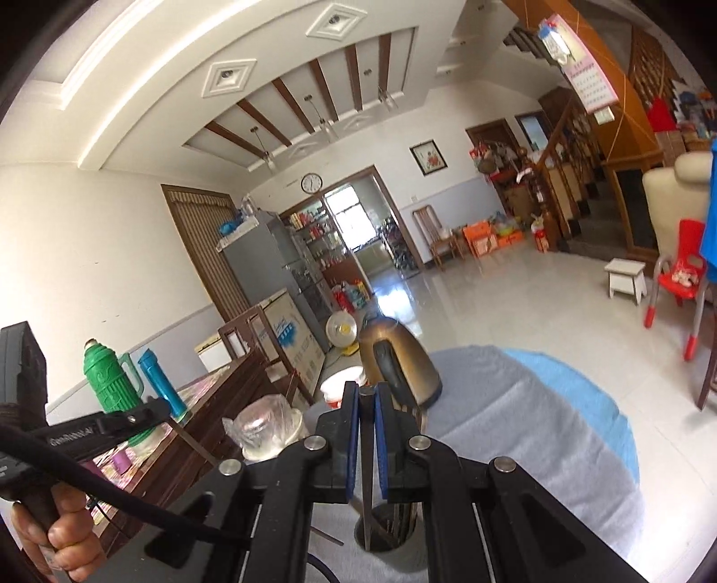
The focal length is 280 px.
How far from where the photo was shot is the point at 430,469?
0.219ft

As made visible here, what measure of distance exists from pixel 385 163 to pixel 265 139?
2.065 meters

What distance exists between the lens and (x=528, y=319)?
5.796ft

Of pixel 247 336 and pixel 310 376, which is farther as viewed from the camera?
pixel 310 376

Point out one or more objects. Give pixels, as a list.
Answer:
- green thermos (110, 377)
- thin chopstick (367, 493)
- holder (403, 560)

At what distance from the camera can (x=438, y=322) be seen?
99.92 inches

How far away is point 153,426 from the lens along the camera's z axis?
0.155 metres

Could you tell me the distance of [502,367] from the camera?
563 mm

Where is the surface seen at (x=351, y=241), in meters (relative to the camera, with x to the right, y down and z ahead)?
(-0.212, -1.335, 4.844)

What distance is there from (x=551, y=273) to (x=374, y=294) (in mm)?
3035

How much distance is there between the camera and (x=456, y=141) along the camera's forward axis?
391.4 centimetres

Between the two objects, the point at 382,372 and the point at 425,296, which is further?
the point at 425,296

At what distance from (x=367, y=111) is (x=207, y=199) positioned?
8.660ft

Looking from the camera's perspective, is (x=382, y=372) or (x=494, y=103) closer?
(x=382, y=372)

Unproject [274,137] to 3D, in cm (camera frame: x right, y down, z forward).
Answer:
(-119.4, -239.9, 299.8)

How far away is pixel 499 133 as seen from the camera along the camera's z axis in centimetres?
381.3

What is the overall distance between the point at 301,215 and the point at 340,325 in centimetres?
271.6

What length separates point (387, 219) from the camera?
4702 millimetres
